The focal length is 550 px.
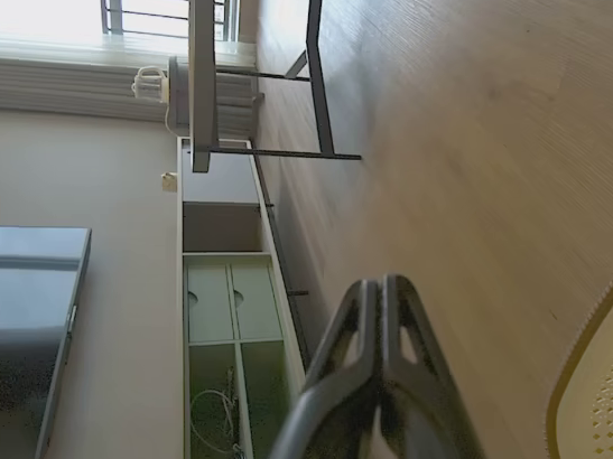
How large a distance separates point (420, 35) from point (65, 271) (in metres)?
1.62

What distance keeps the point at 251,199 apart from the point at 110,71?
1623 millimetres

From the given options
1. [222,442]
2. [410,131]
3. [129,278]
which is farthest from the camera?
[129,278]

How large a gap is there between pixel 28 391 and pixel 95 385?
0.21m

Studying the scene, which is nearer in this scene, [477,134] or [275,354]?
[477,134]

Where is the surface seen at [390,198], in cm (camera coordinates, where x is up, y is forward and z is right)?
(8.3, 149.2, 23.0)

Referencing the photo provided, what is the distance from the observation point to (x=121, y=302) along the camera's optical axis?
2.24 metres

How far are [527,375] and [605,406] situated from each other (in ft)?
1.27

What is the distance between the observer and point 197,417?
174.0 centimetres

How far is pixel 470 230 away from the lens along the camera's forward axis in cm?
104.2

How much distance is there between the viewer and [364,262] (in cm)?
168.6

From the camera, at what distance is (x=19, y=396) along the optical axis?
176.3 centimetres

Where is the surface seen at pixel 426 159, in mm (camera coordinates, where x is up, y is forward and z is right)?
(162, 1262, 279)

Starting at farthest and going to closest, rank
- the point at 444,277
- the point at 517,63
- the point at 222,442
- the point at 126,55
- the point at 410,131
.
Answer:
the point at 126,55
the point at 222,442
the point at 410,131
the point at 444,277
the point at 517,63

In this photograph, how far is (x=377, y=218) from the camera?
1603mm

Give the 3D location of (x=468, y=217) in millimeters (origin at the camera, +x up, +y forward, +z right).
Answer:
(22, 1044, 314)

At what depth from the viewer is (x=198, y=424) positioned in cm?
172.4

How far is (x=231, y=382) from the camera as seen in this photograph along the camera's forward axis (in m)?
1.78

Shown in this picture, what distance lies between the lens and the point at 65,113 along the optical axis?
3523 millimetres

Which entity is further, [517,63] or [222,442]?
[222,442]

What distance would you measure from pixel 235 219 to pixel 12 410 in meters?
1.02

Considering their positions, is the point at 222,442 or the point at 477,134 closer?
the point at 477,134

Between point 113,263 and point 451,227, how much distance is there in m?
1.69
